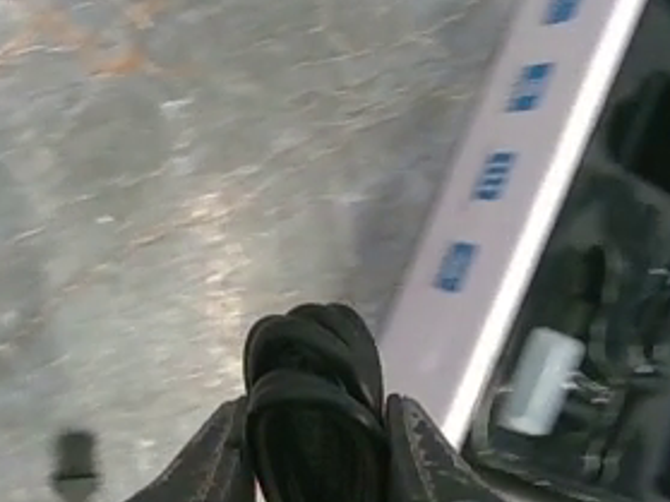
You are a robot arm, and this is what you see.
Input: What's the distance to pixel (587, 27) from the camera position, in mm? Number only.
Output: 271
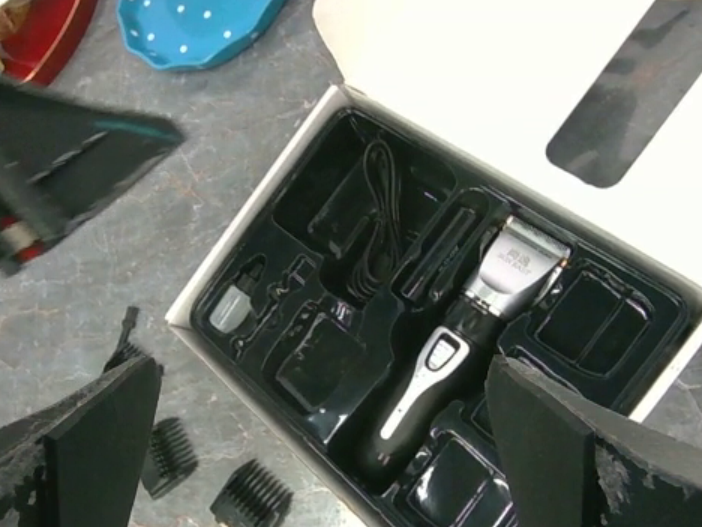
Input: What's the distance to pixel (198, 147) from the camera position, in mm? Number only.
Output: 522
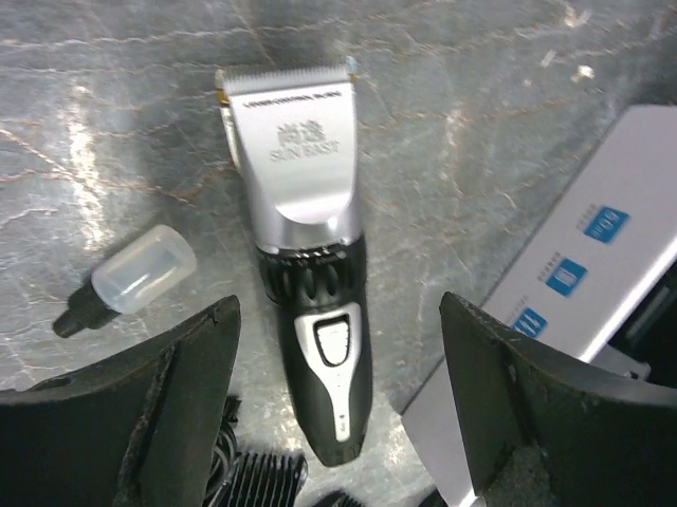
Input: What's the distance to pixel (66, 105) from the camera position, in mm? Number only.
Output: 131
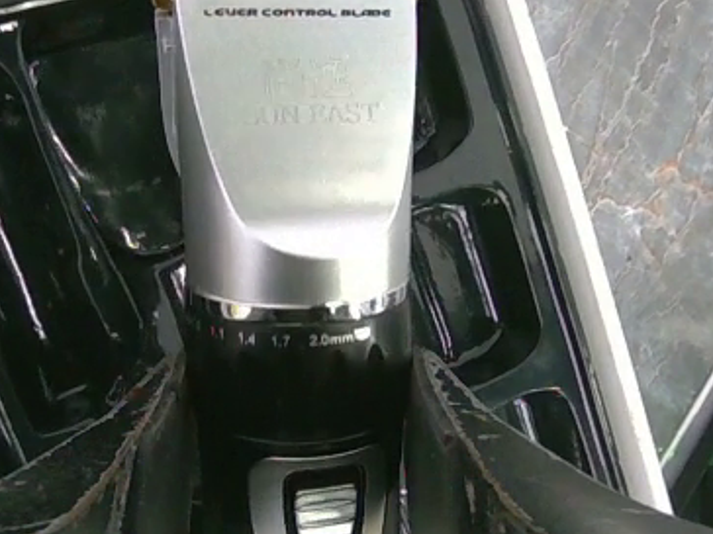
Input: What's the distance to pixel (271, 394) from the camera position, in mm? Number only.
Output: 125
